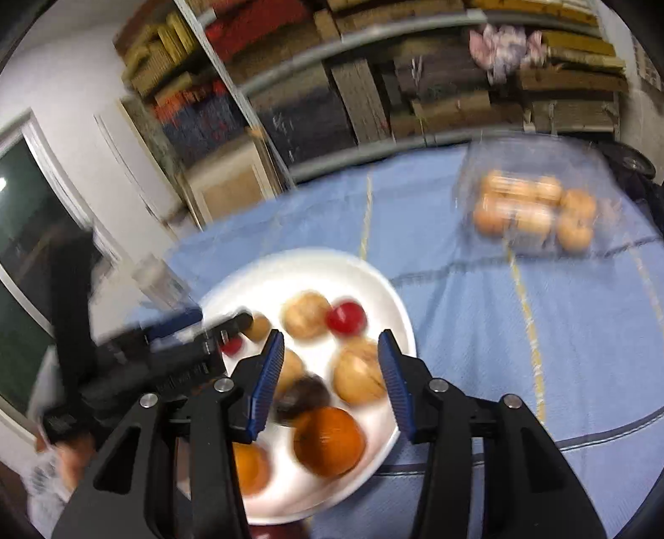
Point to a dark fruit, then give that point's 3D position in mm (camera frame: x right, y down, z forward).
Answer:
[301,396], at (-18, 78, 144)

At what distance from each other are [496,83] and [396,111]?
1.808ft

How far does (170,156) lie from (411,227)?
1.610 m

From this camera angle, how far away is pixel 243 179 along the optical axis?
1174 millimetres

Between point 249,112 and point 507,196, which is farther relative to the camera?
point 249,112

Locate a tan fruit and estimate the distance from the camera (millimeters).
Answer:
[358,375], 143 millimeters

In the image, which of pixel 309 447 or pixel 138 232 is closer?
pixel 309 447

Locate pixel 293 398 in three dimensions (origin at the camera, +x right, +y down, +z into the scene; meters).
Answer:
(-0.024, 0.079, 0.144)

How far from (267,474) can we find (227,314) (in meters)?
0.183

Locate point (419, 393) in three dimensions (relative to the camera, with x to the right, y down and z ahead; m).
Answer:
(0.028, 0.040, 0.073)

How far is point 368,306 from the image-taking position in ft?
0.661

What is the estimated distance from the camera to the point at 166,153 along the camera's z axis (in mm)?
1237

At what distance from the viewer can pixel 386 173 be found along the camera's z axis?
379 millimetres

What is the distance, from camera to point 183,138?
3.994ft

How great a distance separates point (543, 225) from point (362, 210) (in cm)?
23.0

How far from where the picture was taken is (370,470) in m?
0.104

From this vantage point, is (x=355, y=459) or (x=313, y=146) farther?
(x=313, y=146)

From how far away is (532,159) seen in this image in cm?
18.3

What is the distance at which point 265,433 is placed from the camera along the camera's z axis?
17.0cm
